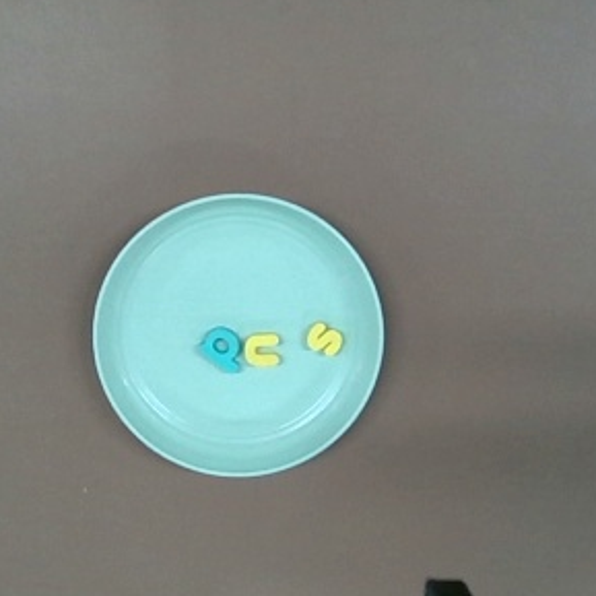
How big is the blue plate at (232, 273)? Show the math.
Physical size ≈ 19.8 cm
Opposite edges: (93, 335), (382, 335)
Apparent size = 382 − 93 = 289 px
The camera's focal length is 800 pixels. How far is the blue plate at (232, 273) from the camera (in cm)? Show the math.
Depth = focal length × physical size / apparent size = 800 × 19.8 / 289 = 54.8 cm
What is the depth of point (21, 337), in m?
0.572
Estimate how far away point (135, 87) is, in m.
0.539
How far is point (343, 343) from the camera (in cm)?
56.1
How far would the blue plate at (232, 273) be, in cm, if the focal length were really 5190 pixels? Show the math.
Depth = focal length × physical size / apparent size = 5190 × 19.8 / 289 = 355.6 cm
